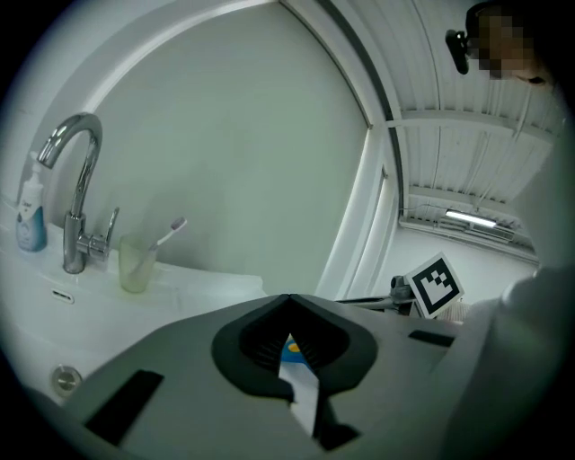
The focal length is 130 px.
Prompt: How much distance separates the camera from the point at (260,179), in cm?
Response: 52.6 cm

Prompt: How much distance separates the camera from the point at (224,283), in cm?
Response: 36.5 cm

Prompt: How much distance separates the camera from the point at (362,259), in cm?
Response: 169.8 cm

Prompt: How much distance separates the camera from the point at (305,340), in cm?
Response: 8.3 cm

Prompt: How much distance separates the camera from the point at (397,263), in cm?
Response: 277.1 cm

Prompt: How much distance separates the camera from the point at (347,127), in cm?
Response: 88.0 cm

